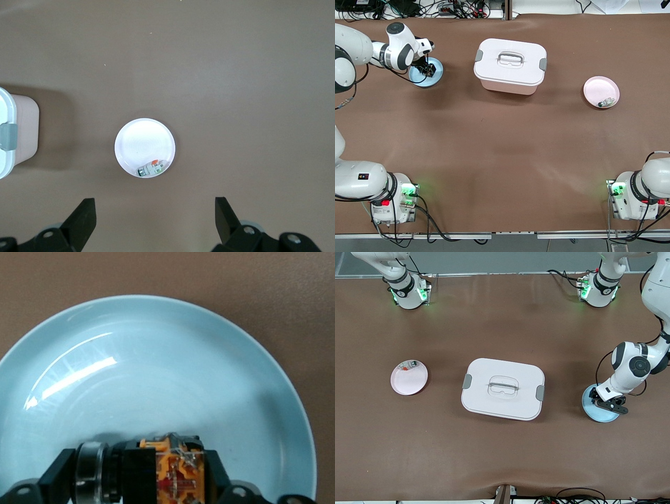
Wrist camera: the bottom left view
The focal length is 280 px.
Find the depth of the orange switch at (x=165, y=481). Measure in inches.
~5.3 in
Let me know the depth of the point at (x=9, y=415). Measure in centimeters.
~15.4 cm
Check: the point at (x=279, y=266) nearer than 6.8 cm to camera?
No
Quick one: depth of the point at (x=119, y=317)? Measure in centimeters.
~14.7 cm
